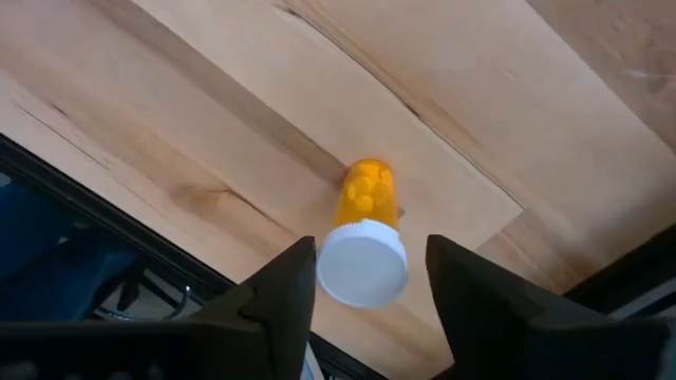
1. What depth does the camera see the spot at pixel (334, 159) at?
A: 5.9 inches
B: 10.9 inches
A
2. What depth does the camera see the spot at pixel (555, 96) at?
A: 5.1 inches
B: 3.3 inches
A
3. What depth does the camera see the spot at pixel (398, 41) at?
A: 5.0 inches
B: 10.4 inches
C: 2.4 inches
A
